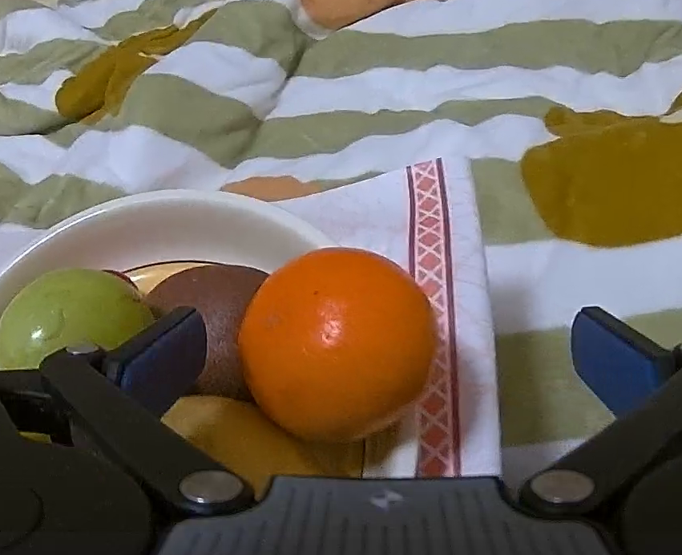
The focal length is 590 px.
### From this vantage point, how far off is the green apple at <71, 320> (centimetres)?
16.3cm

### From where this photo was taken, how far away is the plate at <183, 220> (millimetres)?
247mm

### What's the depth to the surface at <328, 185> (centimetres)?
47.6cm

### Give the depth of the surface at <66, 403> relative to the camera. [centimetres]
8.2cm

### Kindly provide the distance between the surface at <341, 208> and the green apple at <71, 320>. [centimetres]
15.0cm

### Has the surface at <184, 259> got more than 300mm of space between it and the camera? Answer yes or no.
no

